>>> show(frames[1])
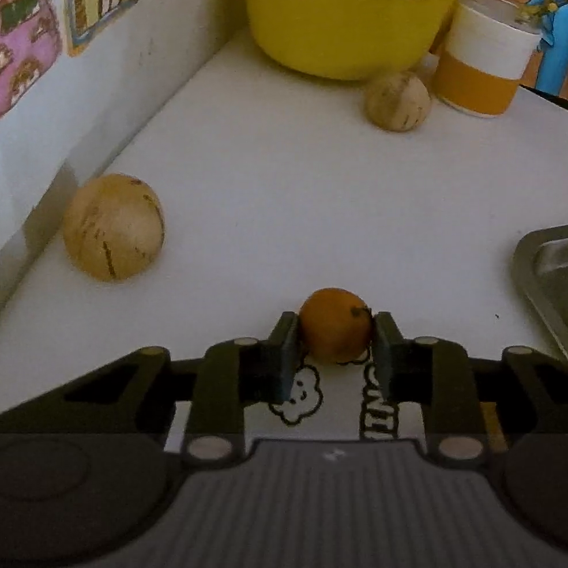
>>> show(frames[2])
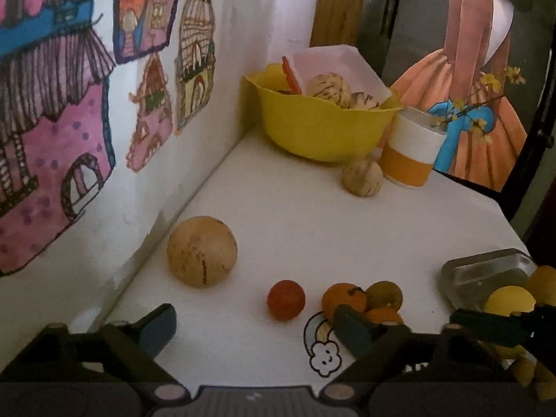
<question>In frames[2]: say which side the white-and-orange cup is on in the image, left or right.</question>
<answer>right</answer>
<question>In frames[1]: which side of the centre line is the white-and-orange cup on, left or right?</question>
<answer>right</answer>
